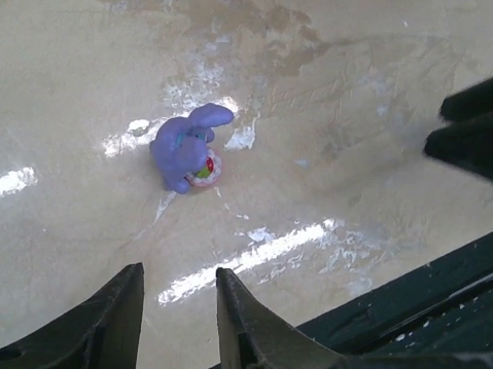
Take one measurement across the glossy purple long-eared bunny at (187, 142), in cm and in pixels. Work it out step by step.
Physical size ≈ 2.9 cm
Endpoints: (161, 126), (207, 155)
Size in the image = √((207 − 161)² + (155 − 126)²) = 54 px
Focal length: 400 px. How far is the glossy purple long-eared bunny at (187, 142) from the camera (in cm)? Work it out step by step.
Depth = focal length × physical size / size in the image = 400 × 2.9 / 54 = 21.5 cm
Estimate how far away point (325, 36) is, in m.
0.29
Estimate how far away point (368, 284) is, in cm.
30.0
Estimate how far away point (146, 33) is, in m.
0.27
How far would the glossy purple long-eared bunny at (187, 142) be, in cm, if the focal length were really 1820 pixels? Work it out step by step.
Depth = focal length × physical size / size in the image = 1820 × 2.9 / 54 = 97.7 cm
